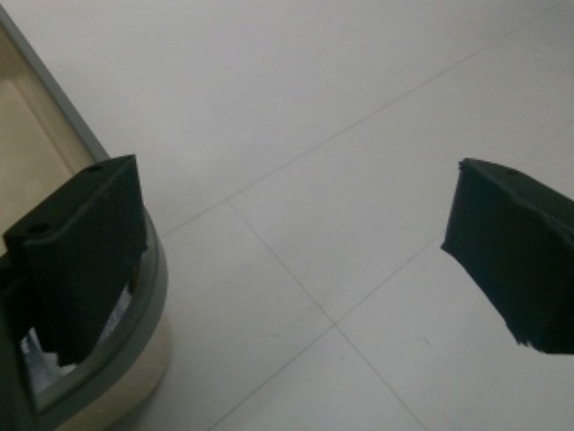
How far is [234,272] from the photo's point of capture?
0.200m

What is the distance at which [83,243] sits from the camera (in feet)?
0.237

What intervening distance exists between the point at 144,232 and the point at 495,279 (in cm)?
8.4

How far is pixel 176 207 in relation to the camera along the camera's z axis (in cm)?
21.7

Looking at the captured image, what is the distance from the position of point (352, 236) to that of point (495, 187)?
0.135 m

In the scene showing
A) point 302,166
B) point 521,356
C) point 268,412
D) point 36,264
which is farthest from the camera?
point 302,166

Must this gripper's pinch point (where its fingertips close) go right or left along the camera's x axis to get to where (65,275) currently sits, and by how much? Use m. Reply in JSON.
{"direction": "left", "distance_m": 0.040}

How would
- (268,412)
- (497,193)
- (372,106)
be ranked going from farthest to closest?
(372,106)
(268,412)
(497,193)

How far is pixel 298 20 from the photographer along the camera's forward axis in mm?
332

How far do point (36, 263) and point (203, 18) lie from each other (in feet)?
1.012

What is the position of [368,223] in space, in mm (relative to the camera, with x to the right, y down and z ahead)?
(47, 5, 226)

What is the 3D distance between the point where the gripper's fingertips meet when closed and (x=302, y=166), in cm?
13.9

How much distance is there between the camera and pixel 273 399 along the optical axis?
0.169 metres

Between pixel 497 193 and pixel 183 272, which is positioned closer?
pixel 497 193

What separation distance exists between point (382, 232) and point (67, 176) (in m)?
0.185

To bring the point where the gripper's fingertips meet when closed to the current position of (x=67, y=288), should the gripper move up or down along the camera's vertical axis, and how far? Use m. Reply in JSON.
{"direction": "down", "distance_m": 0.018}

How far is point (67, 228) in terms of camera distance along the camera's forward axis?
0.222 feet

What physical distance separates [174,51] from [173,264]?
18.1 cm

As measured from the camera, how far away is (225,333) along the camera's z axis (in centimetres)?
18.2

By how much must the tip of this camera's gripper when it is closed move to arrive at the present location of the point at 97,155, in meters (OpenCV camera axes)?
(-0.063, -0.015, 0.018)

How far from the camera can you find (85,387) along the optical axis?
8.7 cm

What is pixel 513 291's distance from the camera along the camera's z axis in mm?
82

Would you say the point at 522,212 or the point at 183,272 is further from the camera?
the point at 183,272

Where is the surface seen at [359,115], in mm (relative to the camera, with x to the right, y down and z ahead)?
(51, -70, 275)

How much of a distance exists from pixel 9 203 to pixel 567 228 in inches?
9.56

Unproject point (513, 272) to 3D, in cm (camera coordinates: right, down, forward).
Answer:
(4.7, 1.2, 8.2)
